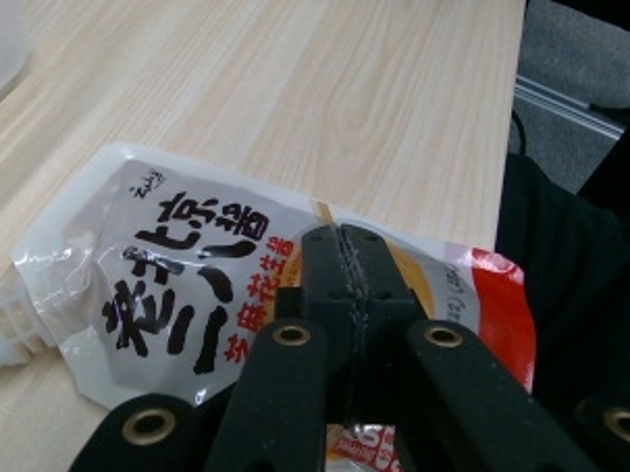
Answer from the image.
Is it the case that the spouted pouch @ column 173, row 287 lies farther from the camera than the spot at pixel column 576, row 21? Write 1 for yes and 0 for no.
0
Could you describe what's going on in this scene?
A black gripper is positioned over a shiny printed pouch lying on a light wood-grain table. The pouch has large black Chinese characters and a red end. Dark fabric and a grey floor are visible past the table's edge on the right.
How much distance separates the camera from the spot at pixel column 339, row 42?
224mm.
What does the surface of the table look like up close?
It is pale with fine, streaky wood-grain lines.
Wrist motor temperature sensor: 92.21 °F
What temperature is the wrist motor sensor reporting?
92.21 °F
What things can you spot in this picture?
A printed pouch, a wooden-looking table, black gripper jaws, dark fabric and grey flooring
